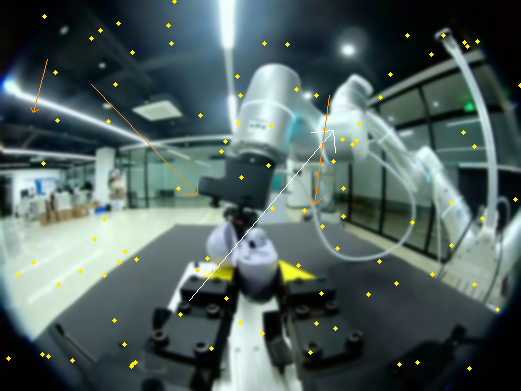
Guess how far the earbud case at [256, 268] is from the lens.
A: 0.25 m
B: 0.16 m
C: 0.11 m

C

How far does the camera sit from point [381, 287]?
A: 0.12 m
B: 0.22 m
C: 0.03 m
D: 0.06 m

B

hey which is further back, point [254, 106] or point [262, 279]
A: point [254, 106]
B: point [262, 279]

A

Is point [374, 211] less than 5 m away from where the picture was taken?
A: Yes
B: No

A

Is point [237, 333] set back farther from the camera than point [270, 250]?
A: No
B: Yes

B

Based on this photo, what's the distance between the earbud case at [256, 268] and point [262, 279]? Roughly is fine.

0.01 m.

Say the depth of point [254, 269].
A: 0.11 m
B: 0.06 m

A

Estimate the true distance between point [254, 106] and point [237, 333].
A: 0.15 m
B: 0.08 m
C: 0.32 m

C

